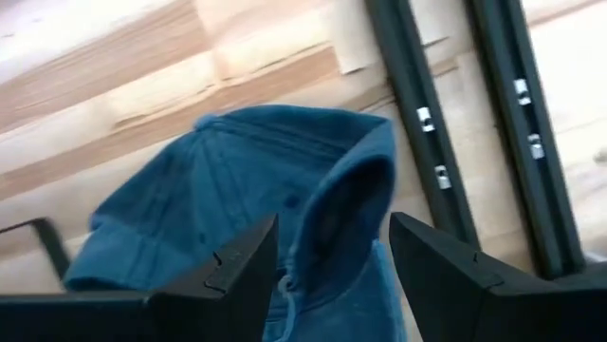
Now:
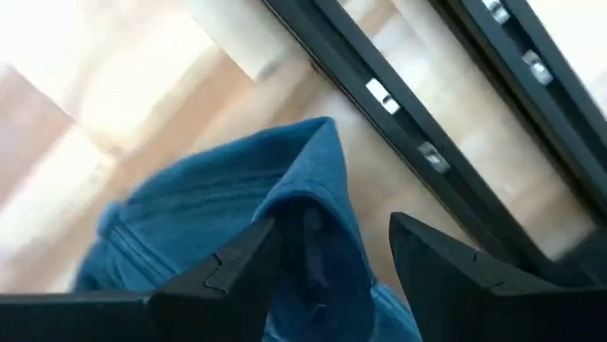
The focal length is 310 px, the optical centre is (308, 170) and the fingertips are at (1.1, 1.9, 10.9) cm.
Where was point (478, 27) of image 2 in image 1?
[507, 103]
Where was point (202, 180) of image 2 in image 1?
[277, 124]
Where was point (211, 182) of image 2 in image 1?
[283, 129]
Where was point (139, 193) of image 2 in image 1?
[230, 114]
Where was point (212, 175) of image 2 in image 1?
[286, 124]
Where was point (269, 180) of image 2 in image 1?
[325, 146]
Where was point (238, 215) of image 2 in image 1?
[292, 162]
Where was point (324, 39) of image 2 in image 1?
[403, 65]
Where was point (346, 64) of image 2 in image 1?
[410, 89]
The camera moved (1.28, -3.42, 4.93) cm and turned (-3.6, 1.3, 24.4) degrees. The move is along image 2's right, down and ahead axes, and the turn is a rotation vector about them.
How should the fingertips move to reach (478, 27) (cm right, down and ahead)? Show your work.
Same point in image 1: (507, 103)
Lens distortion: small
With the camera's turn undone = (507, 103) rotated by (3.6, -1.3, -24.4) degrees = (452, 8)
Shift in x = 452 - 478 = -26 px
Pixels from centre = 452 - 308 = 144 px
Depth = (focal length * move right - pixels from centre * move ahead) / shift = (310 * 1.28 - 144 * 4.93) / (-26) = (396.8 - 709.92) / (-26) = -313.12 / (-26) = 12.0 cm
Right of the camera = (x - centre x) * depth / focal length = (478 - 308) * 12.0 / 310 = 6.6 cm
Down from the camera = (y - centre y) * depth / focal length = (27 - 170) * 12.0 / 310 = -5.5 cm
Offset = (right, down, depth) - fingertips = (6.6, -5.5, 12.0) - (1.1, 1.9, 10.9) = (5.5, -7.4, 1.1) cm
Would the fingertips close on that exact spot? no
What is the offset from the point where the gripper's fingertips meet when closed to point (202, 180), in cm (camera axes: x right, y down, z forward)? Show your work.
Same point in image 1: (277, 124)
Lens distortion: small
With the camera's turn undone = (277, 124) rotated by (3.6, -1.3, -24.4) degrees = (249, 123)
Shift in y = 123 - 180 = -57 px
Pixels from centre = 123 - 170 = -47 px
Depth = (focal length * move down - pixels from centre * move ahead) / shift = (310 * (-3.42) - (-47) * 4.93) / (-57) = (-1060.2 - (-231.71)) / (-57) = -828.49 / (-57) = 14.5 cm
Right of the camera = (x - centre x) * depth / focal length = (202 - 308) * 14.5 / 310 = -5.0 cm
Down from the camera = (y - centre y) * depth / focal length = (180 - 170) * 14.5 / 310 = 0.5 cm
Offset = (right, down, depth) - fingertips = (-5.0, 0.5, 14.5) - (1.1, 1.9, 10.9) = (-6.1, -1.4, 3.6) cm
Would the fingertips close on that exact spot? no
